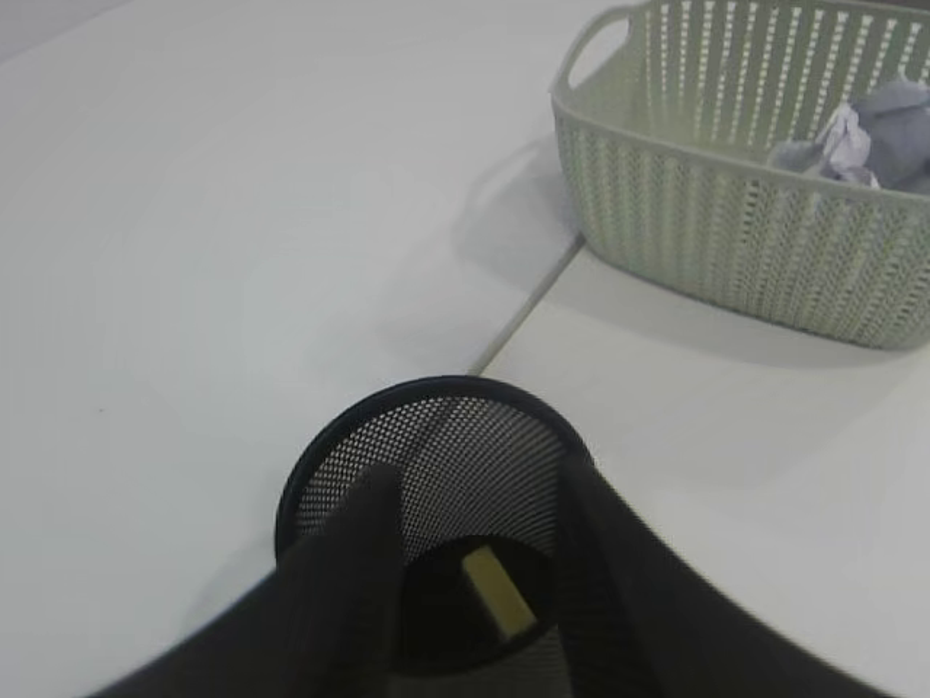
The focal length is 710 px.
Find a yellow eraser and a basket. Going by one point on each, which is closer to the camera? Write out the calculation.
Yellow eraser: at (504, 604), depth ≈ 24.2 cm
Basket: at (773, 269), depth ≈ 31.1 cm
Compare the depths: 24.2 < 31.1
Closer: yellow eraser
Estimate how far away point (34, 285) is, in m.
0.433
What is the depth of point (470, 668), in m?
0.154
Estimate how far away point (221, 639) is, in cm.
7.1
